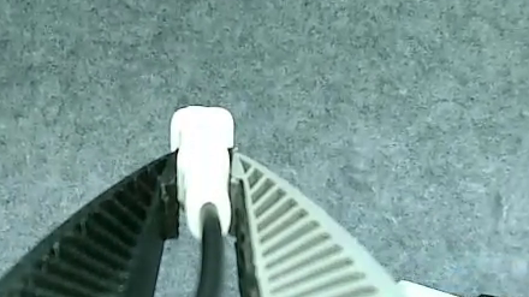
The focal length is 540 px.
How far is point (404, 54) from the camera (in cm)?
23.0
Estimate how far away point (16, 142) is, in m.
0.234
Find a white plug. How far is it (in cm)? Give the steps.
Position in the image: (202, 148)
Edge pixels: (177, 172), (230, 172)
Span in pixels = 230 − 177 = 53 px
Actual span ≈ 1.2 cm
Depth = focal length × actual span ÷ span in pixels = 540 × 1.2 ÷ 53 = 12.2 cm
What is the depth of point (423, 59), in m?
0.230
